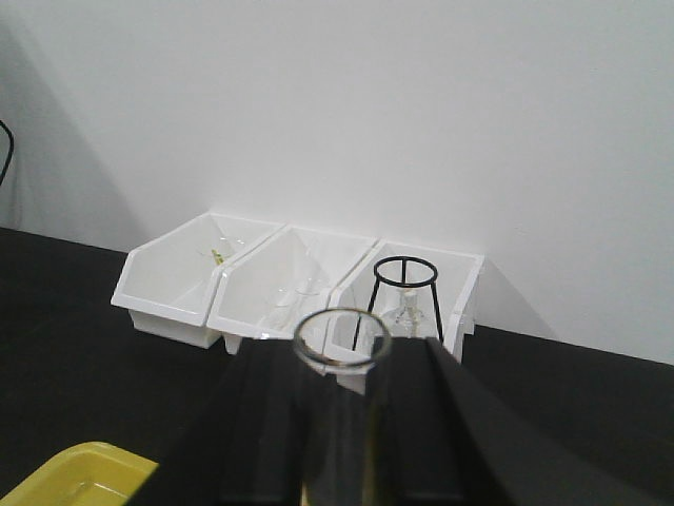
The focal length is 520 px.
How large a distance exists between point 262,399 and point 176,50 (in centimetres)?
82.5

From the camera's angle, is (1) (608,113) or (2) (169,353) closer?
(1) (608,113)

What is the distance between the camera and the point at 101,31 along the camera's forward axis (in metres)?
0.861

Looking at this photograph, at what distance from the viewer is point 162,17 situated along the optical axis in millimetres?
807

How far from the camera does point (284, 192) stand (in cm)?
83.3

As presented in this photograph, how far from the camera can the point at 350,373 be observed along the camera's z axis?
95 millimetres

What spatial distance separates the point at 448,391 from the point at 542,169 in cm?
63.2

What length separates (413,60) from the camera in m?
0.683

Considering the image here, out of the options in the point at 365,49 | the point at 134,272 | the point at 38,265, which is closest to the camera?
the point at 365,49

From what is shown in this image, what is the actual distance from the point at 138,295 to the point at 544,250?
1.883 feet

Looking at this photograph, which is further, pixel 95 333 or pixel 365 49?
pixel 95 333

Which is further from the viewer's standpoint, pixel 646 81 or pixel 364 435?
pixel 646 81

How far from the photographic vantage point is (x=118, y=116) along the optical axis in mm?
911

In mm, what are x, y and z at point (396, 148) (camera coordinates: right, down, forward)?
(84, -125, 734)

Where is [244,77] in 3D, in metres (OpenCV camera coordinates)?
(-0.139, -0.240, 0.788)

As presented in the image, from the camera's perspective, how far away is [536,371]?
0.675 meters

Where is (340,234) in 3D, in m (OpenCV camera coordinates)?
(0.006, -0.004, 0.813)

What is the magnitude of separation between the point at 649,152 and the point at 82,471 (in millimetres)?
700

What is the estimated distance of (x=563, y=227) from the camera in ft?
2.235

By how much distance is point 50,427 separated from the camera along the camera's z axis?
23.06 inches

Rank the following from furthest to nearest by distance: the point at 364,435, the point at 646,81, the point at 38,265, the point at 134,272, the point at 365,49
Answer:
the point at 38,265, the point at 134,272, the point at 365,49, the point at 646,81, the point at 364,435
